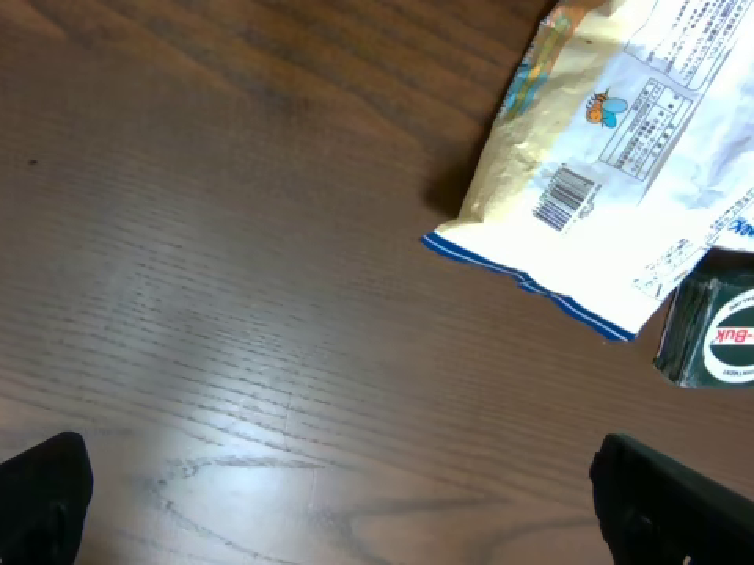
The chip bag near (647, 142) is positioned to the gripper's right.
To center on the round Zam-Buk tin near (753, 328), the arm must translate right.
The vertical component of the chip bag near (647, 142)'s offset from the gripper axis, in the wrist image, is three centimetres up.
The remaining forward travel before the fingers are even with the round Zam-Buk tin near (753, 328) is fifteen centimetres.
